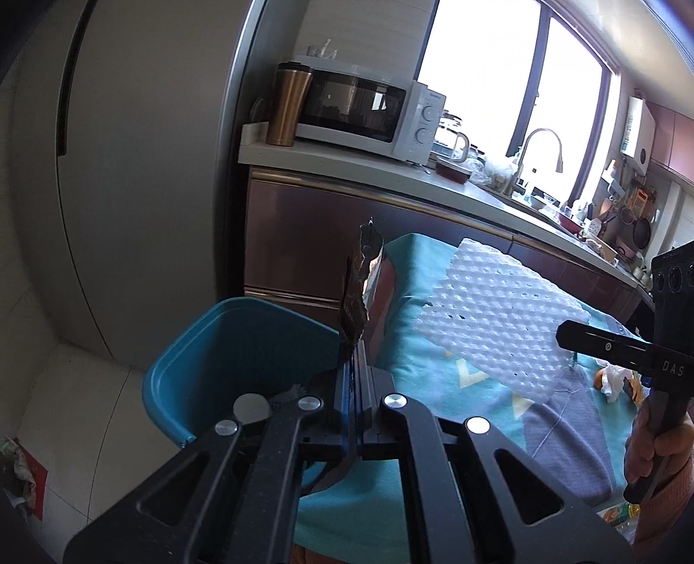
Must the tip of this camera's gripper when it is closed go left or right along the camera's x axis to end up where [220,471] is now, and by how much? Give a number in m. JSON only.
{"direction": "left", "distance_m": 0.031}

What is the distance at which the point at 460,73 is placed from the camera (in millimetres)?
931

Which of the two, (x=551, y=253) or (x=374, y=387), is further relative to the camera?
(x=551, y=253)

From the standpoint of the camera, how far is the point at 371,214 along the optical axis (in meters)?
0.602

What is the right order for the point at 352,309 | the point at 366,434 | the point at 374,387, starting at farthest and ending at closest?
the point at 352,309 → the point at 374,387 → the point at 366,434

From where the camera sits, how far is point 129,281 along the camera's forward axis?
522mm

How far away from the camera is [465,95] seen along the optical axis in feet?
3.288

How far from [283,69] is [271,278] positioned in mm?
517

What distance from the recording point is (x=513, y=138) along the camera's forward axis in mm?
1111

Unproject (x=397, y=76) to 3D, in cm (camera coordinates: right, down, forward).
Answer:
(12.9, -54.6, 55.2)

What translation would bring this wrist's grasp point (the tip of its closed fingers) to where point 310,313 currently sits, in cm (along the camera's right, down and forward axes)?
(-10.8, 5.5, 60.6)

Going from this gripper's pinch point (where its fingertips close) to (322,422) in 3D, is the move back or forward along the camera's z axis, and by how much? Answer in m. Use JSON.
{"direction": "back", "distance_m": 0.057}

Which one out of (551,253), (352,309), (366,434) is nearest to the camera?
(366,434)

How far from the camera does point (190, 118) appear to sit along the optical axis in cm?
35.2

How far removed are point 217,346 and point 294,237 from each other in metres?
0.373

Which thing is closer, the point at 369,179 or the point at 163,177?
the point at 163,177

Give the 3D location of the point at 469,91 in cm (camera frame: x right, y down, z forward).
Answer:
(60.1, -94.5, 98.7)

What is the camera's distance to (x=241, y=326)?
0.317 metres

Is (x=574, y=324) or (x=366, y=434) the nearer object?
(x=366, y=434)

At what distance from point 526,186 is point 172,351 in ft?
5.143

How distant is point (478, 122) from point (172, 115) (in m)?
1.336

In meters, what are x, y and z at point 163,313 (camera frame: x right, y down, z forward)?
(-0.498, 0.087, 0.590)

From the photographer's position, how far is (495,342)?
0.159 m

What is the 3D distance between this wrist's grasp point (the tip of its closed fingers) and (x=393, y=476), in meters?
0.096

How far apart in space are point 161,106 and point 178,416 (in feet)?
1.671

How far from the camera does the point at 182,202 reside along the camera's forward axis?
0.441 meters

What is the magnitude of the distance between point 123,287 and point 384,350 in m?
0.695
